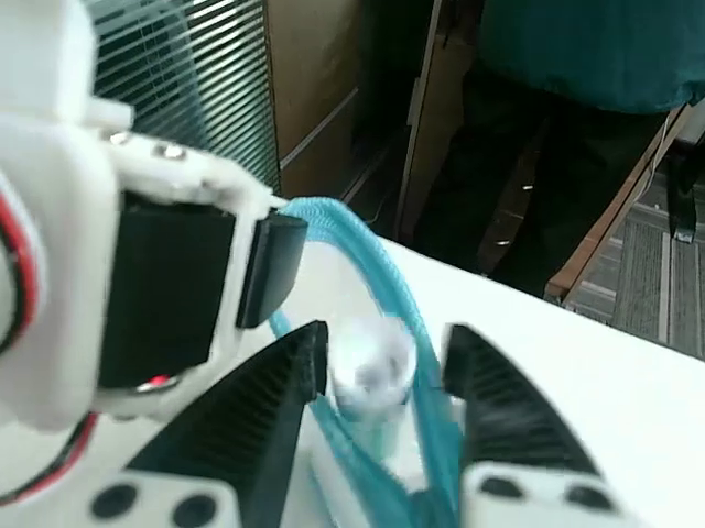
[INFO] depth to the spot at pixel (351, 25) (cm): 121.1
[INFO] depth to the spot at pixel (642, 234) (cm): 174.7
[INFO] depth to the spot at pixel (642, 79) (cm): 72.8
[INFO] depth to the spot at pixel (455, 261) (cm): 112.1
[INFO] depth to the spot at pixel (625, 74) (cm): 73.0
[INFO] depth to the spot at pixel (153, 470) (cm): 8.2
